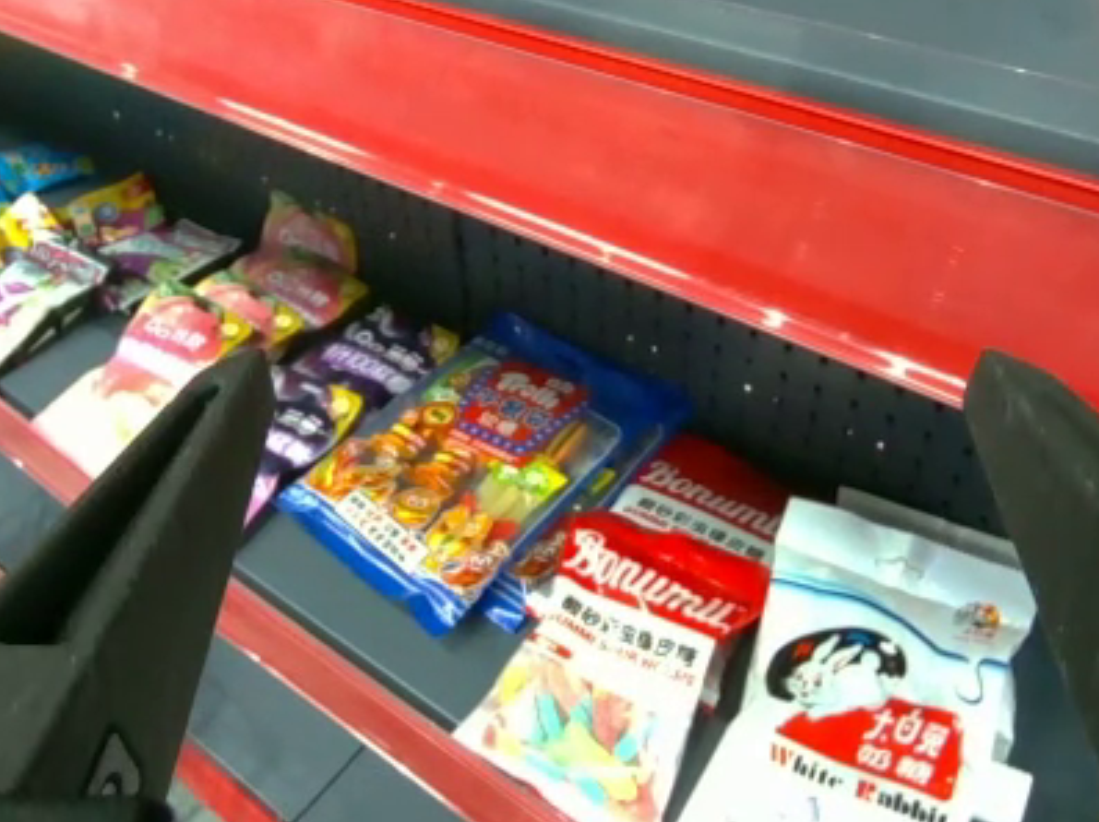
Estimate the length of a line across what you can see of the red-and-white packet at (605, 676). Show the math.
Actual size ≈ 16.3 cm
Endpoints: (554, 801), (664, 535)
Size in pixels = √((664 - 554)² + (801 - 535)²) = 288 px
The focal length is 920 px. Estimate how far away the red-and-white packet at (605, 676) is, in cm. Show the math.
Depth = focal length × actual size / size in pixels = 920 × 16.3 / 288 = 52.1 cm
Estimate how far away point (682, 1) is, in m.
0.178
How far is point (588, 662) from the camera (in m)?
0.514
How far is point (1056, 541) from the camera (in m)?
0.103
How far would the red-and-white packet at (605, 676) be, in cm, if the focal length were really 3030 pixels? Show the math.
Depth = focal length × actual size / size in pixels = 3030 × 16.3 / 288 = 171.5 cm
